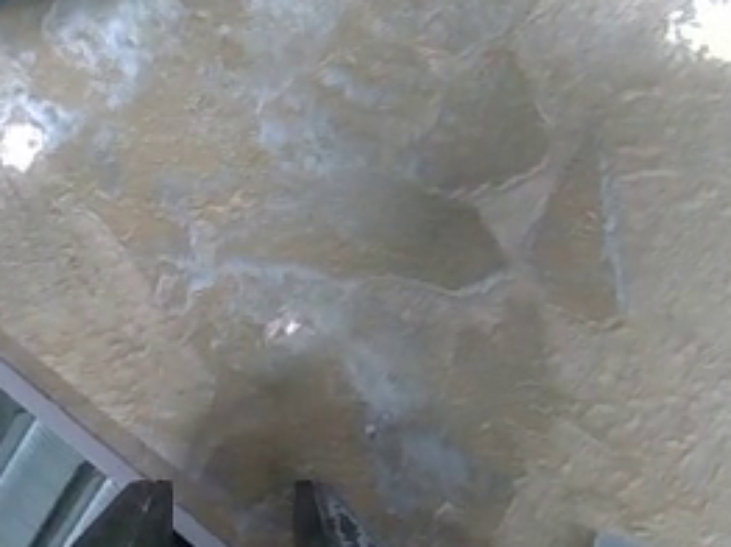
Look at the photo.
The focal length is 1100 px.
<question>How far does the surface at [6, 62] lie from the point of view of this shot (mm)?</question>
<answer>approx. 158 millimeters</answer>
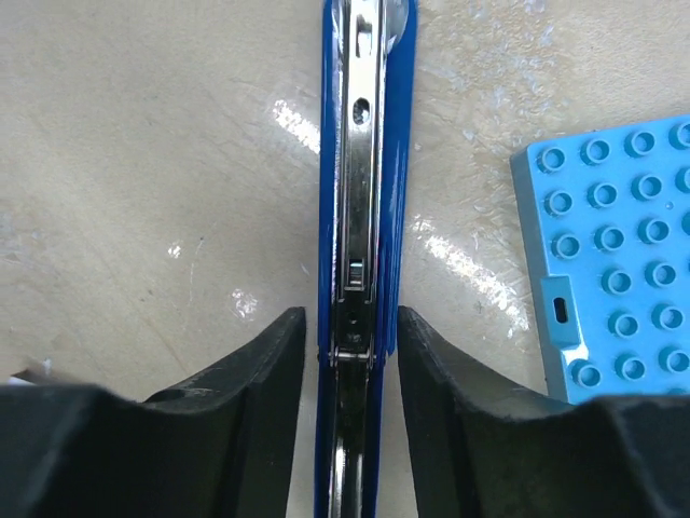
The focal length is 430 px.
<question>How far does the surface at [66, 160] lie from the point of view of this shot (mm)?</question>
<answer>approx. 182 millimeters</answer>
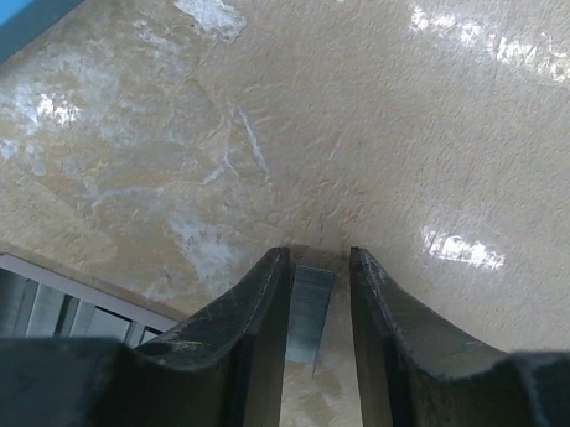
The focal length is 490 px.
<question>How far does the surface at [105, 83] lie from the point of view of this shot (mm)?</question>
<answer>approx. 144 millimeters</answer>
